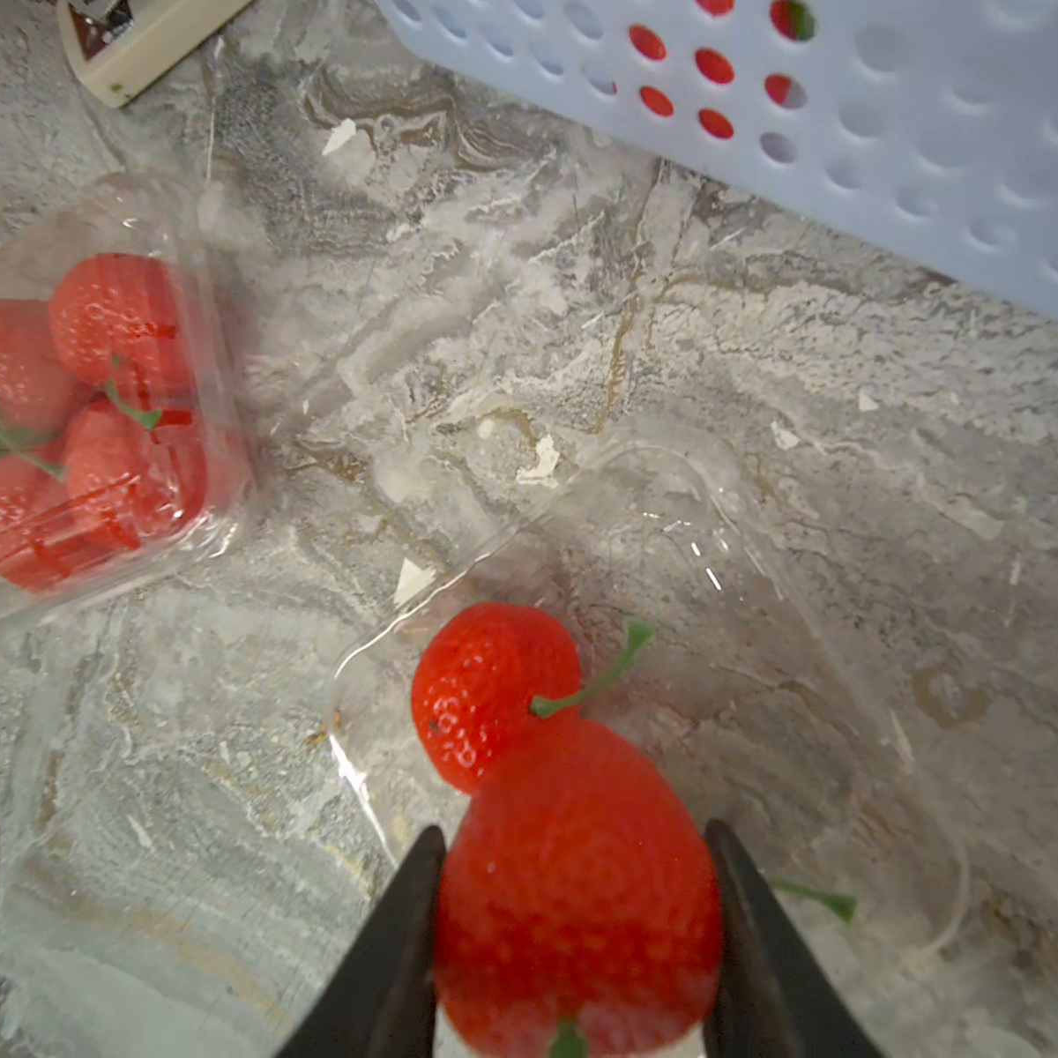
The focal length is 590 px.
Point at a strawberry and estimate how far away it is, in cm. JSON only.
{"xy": [580, 931], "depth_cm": 6.7}
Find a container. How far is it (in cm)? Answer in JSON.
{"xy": [774, 743], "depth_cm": 13.8}
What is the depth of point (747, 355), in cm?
14.8
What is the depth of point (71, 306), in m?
0.16
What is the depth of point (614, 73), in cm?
13.7
